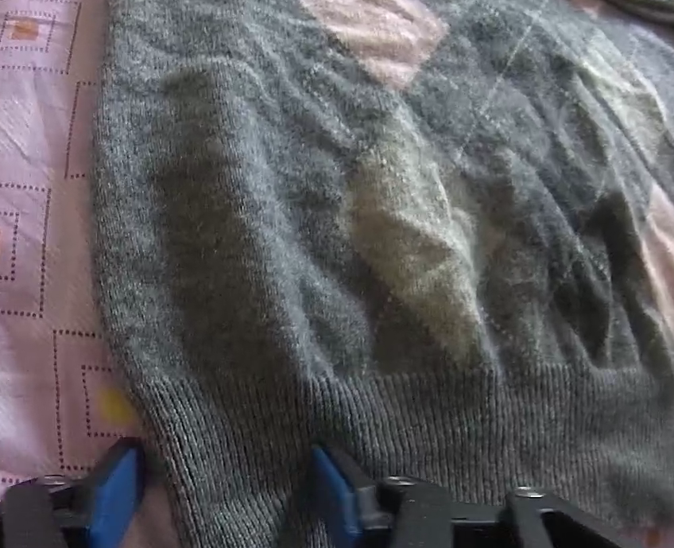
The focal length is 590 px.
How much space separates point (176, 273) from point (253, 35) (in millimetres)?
96

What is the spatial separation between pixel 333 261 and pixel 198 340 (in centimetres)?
4.8

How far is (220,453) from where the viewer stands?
0.14m

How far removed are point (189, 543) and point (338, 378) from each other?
0.195 ft

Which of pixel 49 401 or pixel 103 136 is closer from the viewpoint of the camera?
pixel 49 401

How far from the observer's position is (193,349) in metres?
0.15

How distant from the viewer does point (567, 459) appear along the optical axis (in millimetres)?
182

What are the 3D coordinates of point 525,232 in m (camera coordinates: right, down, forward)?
(0.068, -0.015, 0.206)

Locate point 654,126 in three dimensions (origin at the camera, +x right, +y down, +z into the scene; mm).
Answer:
(171, -79, 275)

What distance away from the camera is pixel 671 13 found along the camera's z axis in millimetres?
344

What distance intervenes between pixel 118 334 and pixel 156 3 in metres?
0.12

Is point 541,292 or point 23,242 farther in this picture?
point 541,292

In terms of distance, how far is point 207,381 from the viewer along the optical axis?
0.488 feet

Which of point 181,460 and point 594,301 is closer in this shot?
point 181,460

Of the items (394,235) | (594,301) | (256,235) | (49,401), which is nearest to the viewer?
(49,401)

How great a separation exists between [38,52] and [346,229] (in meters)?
0.12

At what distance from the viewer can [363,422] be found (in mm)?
158

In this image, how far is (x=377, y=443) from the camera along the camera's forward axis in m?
0.16

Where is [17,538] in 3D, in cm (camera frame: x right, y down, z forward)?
(-4.5, 3.8, 7.1)

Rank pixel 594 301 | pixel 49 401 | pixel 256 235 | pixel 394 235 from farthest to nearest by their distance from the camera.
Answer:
pixel 594 301
pixel 394 235
pixel 256 235
pixel 49 401

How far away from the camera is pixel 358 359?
166 mm

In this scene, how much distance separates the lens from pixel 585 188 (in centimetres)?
22.8

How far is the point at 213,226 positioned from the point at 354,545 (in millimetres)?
96
